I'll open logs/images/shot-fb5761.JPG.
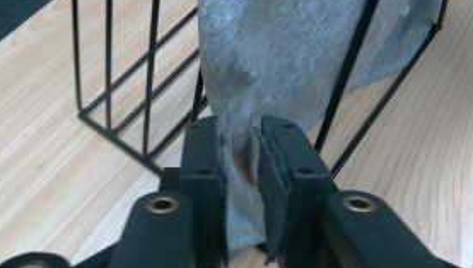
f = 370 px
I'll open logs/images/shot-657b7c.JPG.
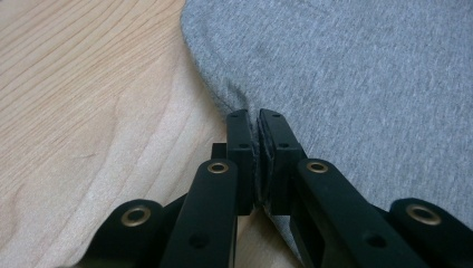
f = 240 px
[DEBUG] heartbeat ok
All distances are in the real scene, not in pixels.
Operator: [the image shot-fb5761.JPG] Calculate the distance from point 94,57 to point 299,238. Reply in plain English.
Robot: ~244 mm
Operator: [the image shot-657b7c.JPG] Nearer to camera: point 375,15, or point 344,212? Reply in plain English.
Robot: I'd say point 344,212.
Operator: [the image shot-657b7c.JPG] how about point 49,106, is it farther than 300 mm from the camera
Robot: Nope.
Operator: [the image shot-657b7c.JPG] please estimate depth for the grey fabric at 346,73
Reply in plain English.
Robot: Looks like 118 mm.
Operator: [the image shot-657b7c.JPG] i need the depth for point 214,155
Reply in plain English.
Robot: Looks like 86 mm.
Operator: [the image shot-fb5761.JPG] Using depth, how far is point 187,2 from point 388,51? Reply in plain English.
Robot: Approximately 158 mm.
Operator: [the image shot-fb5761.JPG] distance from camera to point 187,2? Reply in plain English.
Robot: The depth is 304 mm.
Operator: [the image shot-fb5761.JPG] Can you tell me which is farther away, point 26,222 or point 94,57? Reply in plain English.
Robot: Point 94,57, I'd say.
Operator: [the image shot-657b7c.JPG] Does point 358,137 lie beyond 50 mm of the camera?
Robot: Yep.
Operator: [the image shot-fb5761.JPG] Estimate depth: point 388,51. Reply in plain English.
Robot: Depth: 248 mm.
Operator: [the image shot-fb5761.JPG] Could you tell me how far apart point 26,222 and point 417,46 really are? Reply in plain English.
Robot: It's about 269 mm.
